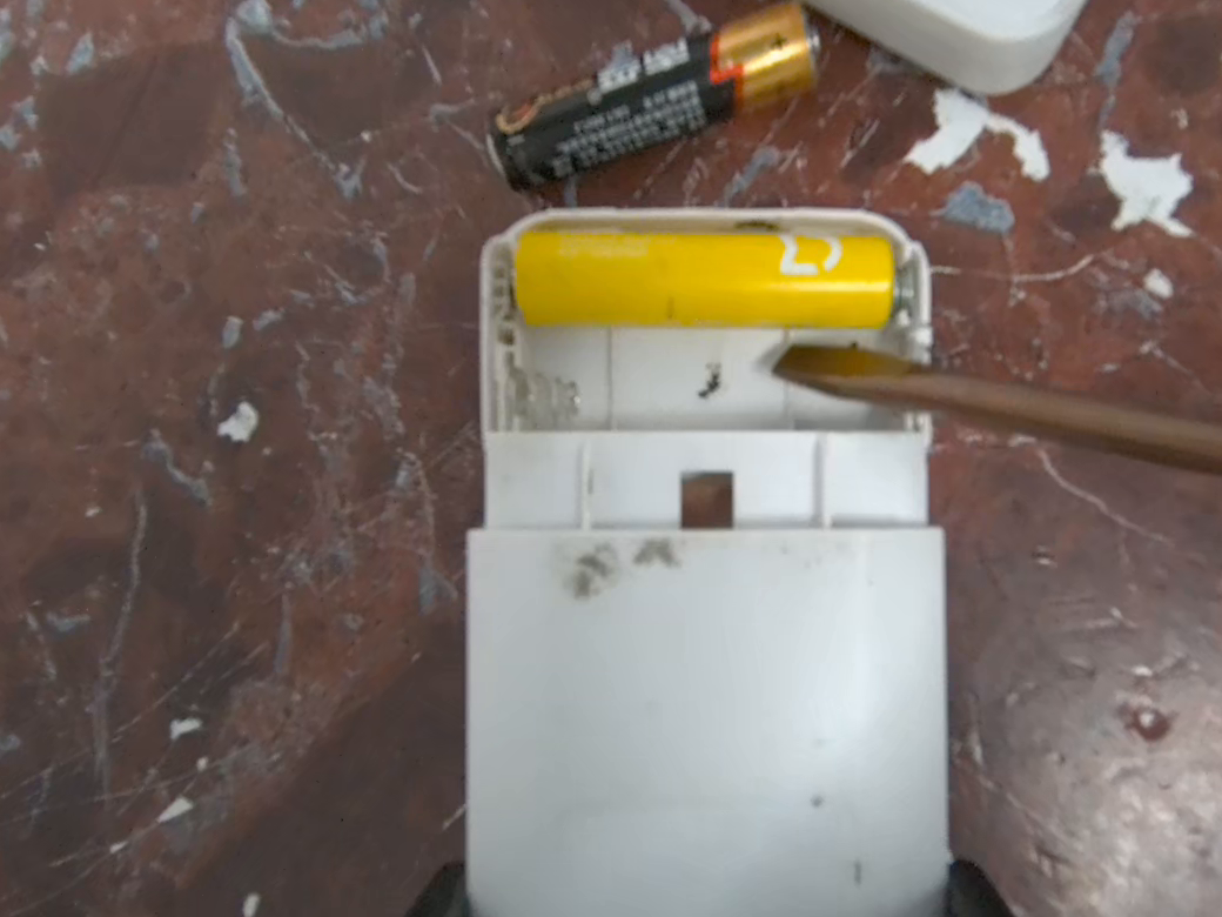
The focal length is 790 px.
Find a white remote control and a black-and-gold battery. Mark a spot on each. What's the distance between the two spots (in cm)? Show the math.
White remote control: at (704, 714), depth ≈ 8.4 cm
Black-and-gold battery: at (651, 91), depth ≈ 9.8 cm
Difference in the image plane ≈ 6.8 cm
Depth difference = 9.8 − 8.4 = 1.4 cm
Distance = √(difference in the image plane² + depth difference²) = √(6.8² + 1.4²) = 6.9 cm
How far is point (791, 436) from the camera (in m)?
0.089
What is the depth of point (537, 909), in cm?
8.3
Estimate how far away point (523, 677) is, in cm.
8.5
